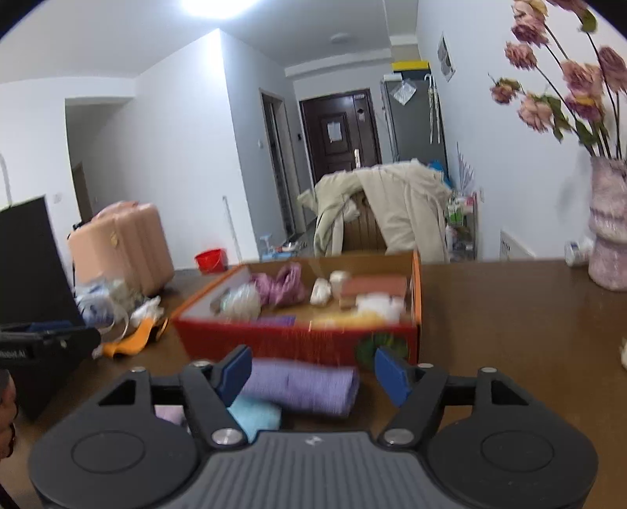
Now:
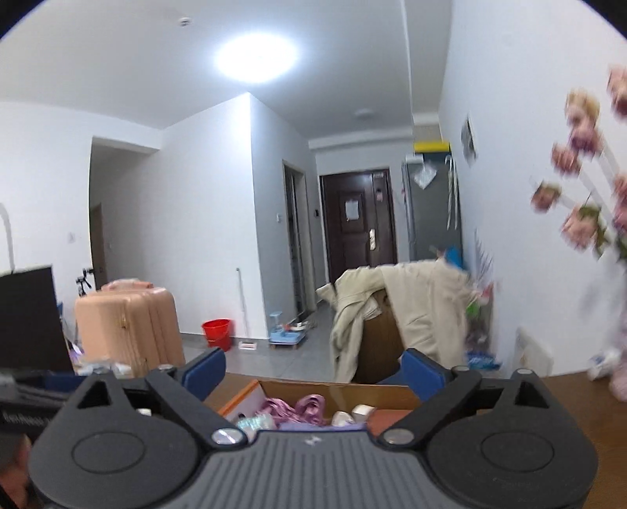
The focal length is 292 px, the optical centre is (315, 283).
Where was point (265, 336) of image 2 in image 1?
[257, 258]
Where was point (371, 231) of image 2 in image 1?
[355, 151]
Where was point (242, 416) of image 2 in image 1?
[223, 295]
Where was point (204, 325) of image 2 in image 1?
[197, 257]
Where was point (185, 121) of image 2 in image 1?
[156, 66]
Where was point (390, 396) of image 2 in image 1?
[358, 264]
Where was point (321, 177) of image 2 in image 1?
[301, 102]
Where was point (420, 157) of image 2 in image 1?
[399, 75]
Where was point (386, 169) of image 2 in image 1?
[367, 90]
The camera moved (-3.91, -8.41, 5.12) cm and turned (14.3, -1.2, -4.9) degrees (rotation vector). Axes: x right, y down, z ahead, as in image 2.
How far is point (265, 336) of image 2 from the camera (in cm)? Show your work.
In image 1: (257, 258)
Lens distortion: small
Without the rotation = (257, 258) rotated by (-14.3, 1.2, 4.9) degrees = (262, 327)
Shift in y = 327 − 336 = -9 px, too small to triangulate
Depth ≈ 289.9 cm
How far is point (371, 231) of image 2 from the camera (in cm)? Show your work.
In image 1: (355, 151)
Lens distortion: too large to triangulate
Depth ≈ 450.8 cm
